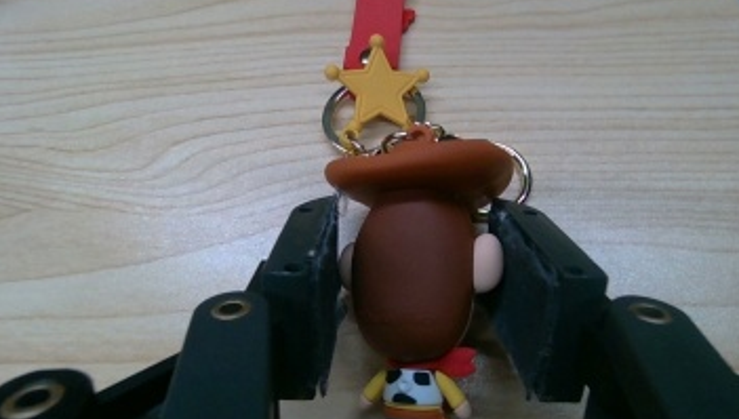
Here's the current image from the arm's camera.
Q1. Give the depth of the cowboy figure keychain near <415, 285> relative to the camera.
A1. about 0.078 metres

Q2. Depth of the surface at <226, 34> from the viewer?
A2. about 0.165 metres

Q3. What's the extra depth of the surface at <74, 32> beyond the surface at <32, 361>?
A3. about 0.061 metres

